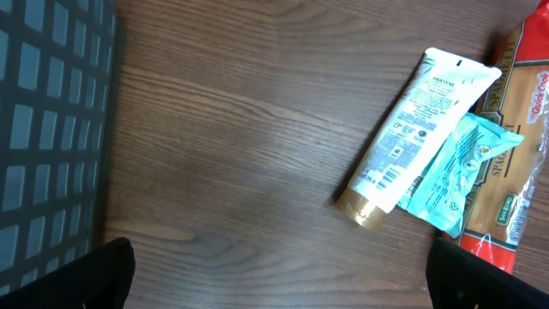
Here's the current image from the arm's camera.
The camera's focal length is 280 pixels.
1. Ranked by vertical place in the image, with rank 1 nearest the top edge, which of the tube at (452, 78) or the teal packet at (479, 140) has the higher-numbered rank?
the teal packet
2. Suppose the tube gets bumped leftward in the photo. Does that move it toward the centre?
yes
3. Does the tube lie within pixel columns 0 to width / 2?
no
